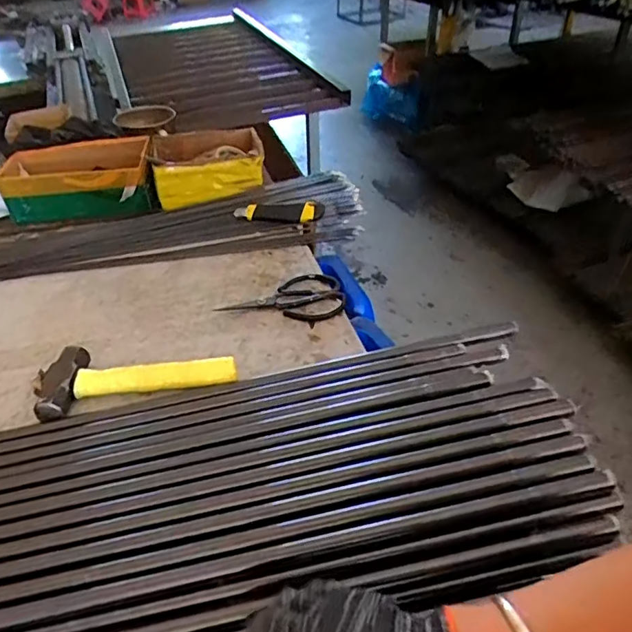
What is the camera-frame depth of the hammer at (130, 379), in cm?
66.4
